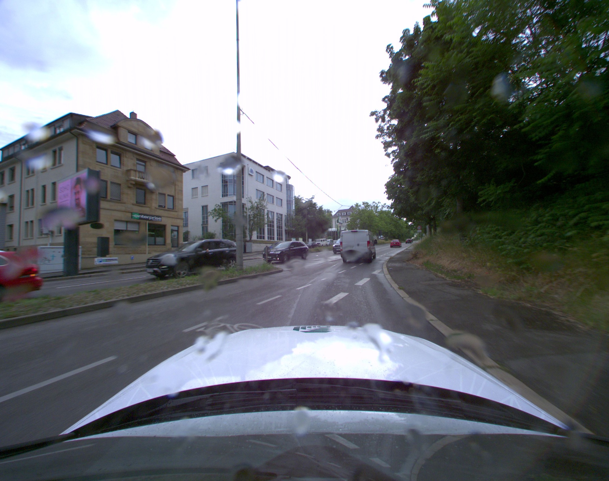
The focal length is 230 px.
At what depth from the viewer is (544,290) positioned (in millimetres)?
4944

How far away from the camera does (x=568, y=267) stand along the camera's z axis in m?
4.67

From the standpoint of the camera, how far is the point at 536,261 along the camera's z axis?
5.41 m

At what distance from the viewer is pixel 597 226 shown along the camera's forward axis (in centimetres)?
550

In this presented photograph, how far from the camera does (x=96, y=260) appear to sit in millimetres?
18052

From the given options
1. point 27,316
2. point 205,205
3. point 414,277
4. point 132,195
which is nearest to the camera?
point 27,316

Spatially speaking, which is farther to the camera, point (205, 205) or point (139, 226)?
point (205, 205)

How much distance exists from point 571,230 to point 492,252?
66.5 inches

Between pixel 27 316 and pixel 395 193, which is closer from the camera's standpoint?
pixel 27 316

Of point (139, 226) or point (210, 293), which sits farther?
point (139, 226)

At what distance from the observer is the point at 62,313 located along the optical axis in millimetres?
4908

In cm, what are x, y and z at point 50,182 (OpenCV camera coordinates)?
(-2495, -543, 2198)

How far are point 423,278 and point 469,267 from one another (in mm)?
1591

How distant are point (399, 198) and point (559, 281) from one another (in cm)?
2212

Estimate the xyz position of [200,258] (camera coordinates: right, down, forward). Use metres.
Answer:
(-5.28, 0.96, 11.09)

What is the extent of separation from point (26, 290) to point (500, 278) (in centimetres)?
1326

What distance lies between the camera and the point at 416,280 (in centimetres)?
809

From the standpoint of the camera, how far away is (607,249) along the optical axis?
4.59 metres

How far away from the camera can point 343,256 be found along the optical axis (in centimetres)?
1514

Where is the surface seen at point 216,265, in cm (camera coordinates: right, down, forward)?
(-478, 136, 1186)

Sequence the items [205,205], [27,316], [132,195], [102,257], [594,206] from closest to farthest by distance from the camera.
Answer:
[27,316], [594,206], [102,257], [132,195], [205,205]

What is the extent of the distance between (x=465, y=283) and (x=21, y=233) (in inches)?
1543

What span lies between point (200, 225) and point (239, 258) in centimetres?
3292
